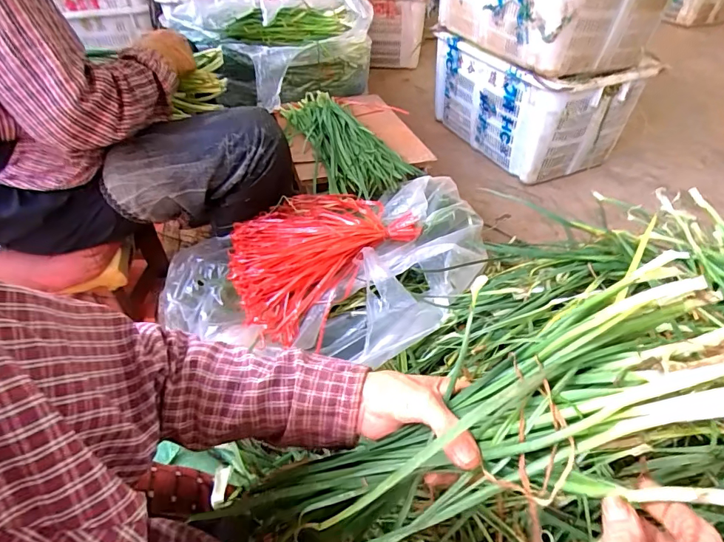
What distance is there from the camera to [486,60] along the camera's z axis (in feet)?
4.39

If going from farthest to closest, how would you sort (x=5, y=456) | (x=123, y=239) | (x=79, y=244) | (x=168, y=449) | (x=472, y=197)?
(x=472, y=197)
(x=123, y=239)
(x=79, y=244)
(x=168, y=449)
(x=5, y=456)

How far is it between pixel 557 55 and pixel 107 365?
1.27 m

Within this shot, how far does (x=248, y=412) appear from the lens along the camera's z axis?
0.37 metres

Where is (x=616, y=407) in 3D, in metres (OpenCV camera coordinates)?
(0.155, 0.083, 0.257)

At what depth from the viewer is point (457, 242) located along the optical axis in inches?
30.98

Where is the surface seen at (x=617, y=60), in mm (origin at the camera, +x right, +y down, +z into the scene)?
(758, -625, 1211)

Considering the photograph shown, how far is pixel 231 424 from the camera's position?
0.38m

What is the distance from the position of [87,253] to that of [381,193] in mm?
582

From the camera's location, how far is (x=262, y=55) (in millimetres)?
1076

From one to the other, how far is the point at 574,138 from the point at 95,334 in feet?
4.68

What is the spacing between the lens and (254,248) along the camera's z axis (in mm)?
827

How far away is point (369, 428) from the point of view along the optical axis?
14.26 inches

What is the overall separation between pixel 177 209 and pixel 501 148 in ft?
3.62

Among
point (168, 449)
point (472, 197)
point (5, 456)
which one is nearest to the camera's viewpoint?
point (5, 456)

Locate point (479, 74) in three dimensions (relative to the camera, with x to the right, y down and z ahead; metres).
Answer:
(0.398, -0.664, 1.400)

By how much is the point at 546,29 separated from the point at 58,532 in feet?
4.38

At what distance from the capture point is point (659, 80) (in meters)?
2.21

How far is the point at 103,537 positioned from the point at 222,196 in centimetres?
66.2

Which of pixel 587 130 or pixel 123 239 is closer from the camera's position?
pixel 123 239

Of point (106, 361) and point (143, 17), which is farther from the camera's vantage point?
point (143, 17)

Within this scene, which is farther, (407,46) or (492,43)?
(407,46)

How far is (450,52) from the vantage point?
1.46m
